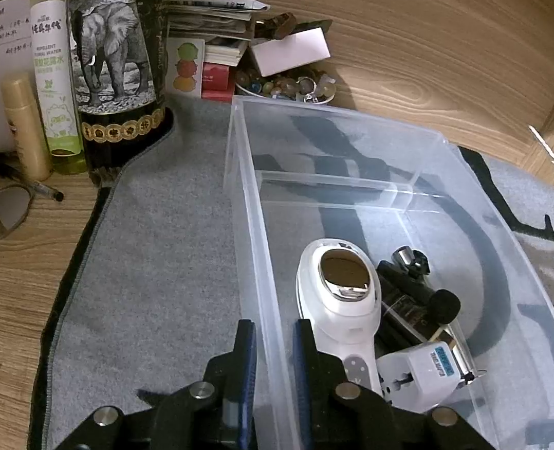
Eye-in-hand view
Of the surface at column 26, row 293 and the surface at column 245, row 347, the more distant from the viewpoint is the surface at column 26, row 293.
Depth comparison of the surface at column 260, row 295 and the surface at column 130, row 20: the farther is the surface at column 130, row 20.
The 3D distance between the surface at column 294, row 105 and the surface at column 26, row 293 comes to 21.5 cm.
In the comparison between the surface at column 438, row 321 and the surface at column 294, row 105, the closer to the camera is the surface at column 438, row 321.
The distance from the camera to the surface at column 514, row 430 is 13.4 cm.
